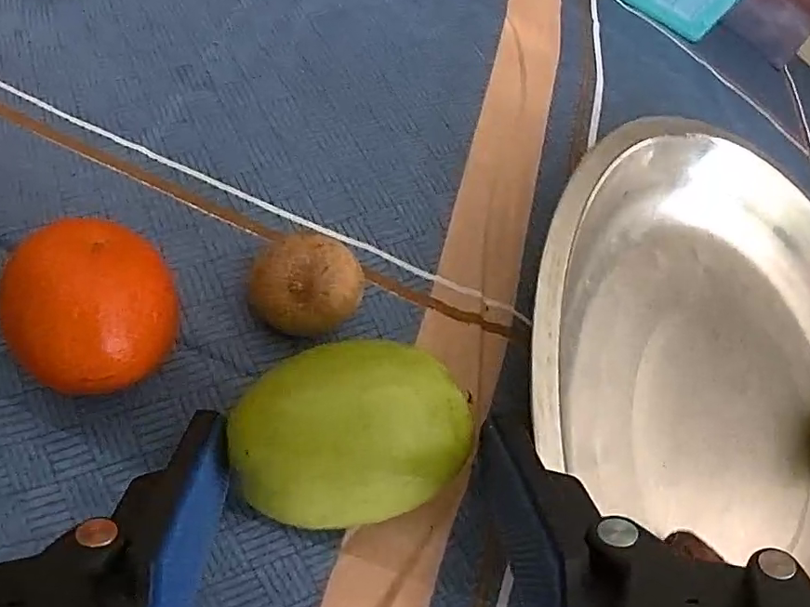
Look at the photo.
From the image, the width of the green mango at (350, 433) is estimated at 5 cm.
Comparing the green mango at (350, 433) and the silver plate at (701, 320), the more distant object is the silver plate.
